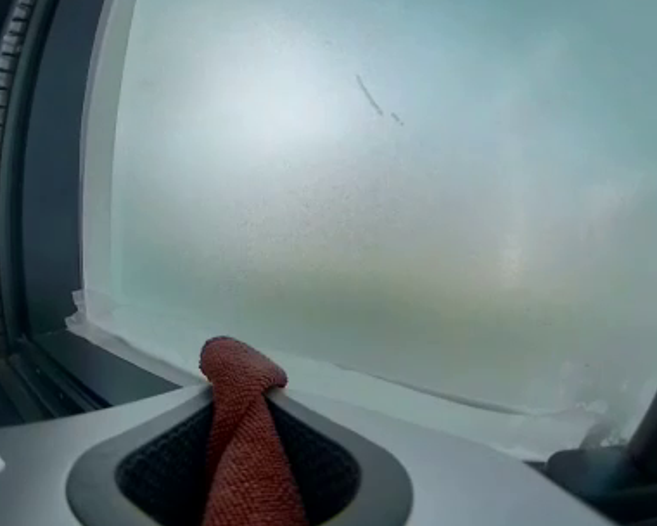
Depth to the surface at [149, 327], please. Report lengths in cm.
15.0 cm from the camera.
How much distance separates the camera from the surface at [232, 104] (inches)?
About 4.8 in.
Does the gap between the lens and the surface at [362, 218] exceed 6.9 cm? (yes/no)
Yes
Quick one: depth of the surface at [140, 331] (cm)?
15.3 cm from the camera.
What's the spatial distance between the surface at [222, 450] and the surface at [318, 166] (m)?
About 0.124 m, straight-line.
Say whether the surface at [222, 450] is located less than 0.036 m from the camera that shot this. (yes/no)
No
